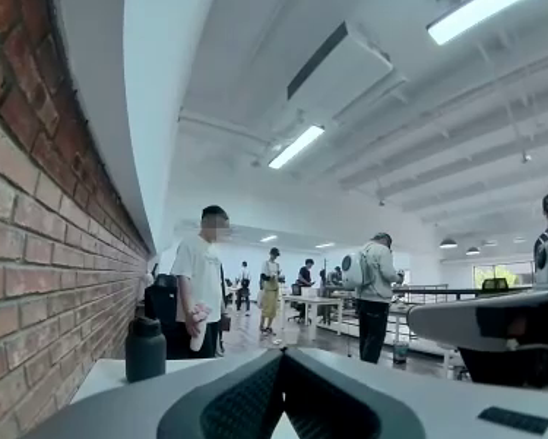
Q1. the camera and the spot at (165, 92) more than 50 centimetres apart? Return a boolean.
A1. true

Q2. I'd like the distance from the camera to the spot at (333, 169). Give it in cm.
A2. Estimated at 420.0 centimetres.

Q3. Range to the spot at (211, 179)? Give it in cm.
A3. Its depth is about 378.0 centimetres.

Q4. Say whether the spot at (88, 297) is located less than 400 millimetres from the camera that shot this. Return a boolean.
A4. false

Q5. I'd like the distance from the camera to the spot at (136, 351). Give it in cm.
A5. I'd estimate 53.1 centimetres.

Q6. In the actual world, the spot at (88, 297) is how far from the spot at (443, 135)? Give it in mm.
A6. Somewhere around 4615 millimetres.

